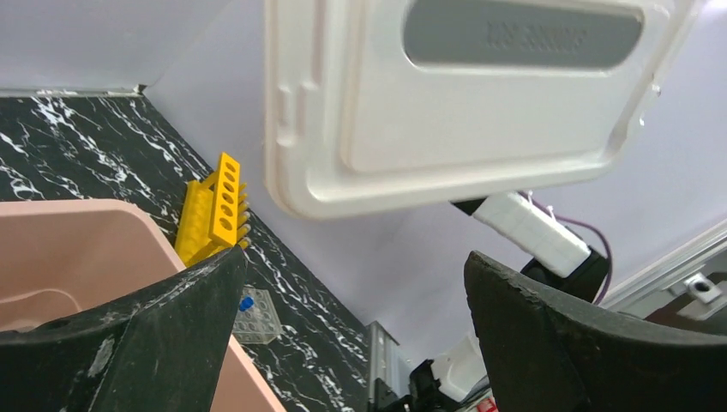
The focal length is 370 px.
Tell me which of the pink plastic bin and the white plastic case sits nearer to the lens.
white plastic case
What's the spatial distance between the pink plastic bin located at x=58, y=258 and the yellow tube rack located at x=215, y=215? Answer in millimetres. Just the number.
221
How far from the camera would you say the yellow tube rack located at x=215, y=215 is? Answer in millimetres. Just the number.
507
